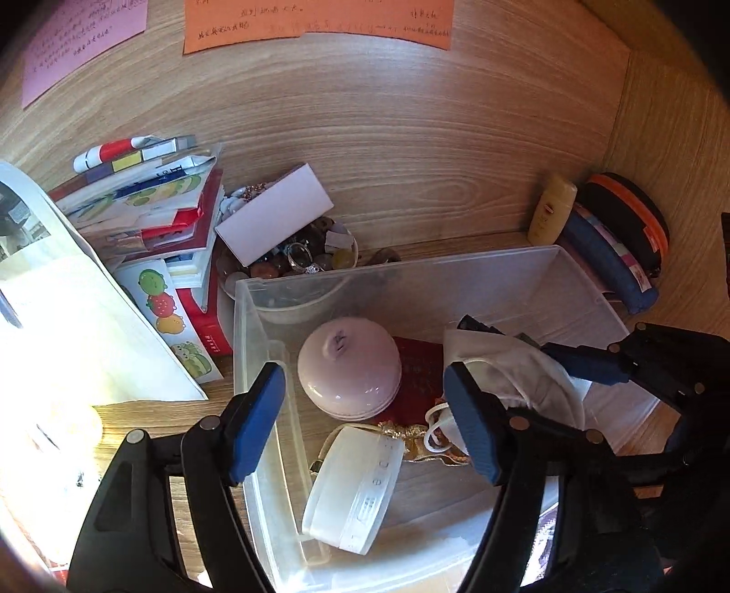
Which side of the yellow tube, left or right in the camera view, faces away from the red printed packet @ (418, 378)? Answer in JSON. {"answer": "right"}
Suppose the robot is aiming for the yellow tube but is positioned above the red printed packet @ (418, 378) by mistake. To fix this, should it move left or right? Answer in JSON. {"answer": "right"}
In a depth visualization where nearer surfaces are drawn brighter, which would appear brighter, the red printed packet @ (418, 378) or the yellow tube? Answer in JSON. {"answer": "the red printed packet"}
